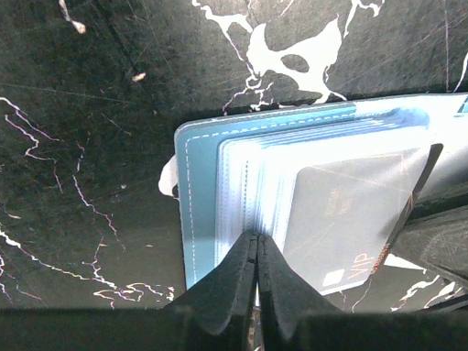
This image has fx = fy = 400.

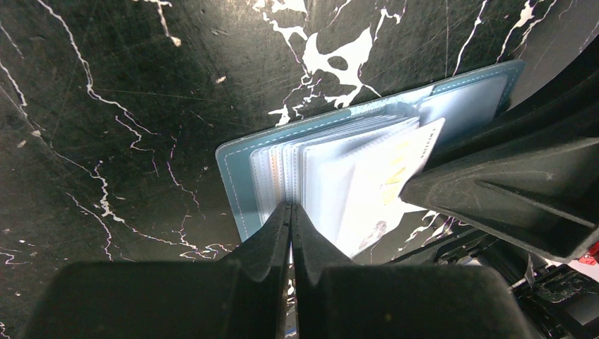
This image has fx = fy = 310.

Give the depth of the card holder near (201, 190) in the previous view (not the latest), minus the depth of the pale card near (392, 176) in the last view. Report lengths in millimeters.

-24 millimeters

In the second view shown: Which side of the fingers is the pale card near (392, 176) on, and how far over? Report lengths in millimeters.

right by 52 millimeters

